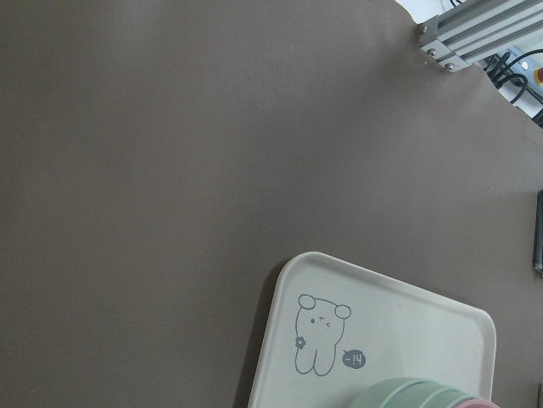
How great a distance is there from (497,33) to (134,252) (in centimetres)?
40.7

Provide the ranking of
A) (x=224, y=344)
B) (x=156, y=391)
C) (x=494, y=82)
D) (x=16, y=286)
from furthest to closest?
(x=494, y=82) > (x=224, y=344) > (x=156, y=391) > (x=16, y=286)

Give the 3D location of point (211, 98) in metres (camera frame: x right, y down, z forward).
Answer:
(-0.047, -0.084, 0.308)

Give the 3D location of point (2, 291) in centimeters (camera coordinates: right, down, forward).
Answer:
(-15.6, 5.0, 22.7)

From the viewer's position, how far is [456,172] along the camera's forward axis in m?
0.465

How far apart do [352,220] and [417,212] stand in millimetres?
93

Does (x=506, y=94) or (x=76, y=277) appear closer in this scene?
(x=76, y=277)

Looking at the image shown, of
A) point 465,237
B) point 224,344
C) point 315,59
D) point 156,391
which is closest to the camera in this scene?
point 156,391

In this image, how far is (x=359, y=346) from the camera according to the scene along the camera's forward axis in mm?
362

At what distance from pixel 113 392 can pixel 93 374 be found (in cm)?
1.8

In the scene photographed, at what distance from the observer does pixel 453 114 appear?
471 millimetres

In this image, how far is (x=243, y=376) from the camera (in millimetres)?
301

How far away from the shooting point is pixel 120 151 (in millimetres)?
269

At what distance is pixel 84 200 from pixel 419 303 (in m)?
0.331

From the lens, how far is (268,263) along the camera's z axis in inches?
12.63

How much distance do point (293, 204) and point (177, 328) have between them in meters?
0.137

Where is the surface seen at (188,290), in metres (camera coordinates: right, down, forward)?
(-0.060, 0.060, 0.285)

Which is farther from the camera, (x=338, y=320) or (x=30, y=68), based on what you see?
(x=338, y=320)

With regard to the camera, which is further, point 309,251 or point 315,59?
point 315,59

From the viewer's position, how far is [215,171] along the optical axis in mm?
304

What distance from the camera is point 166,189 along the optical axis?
28.3 centimetres

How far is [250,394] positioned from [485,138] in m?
0.421

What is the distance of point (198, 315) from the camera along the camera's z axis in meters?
0.287
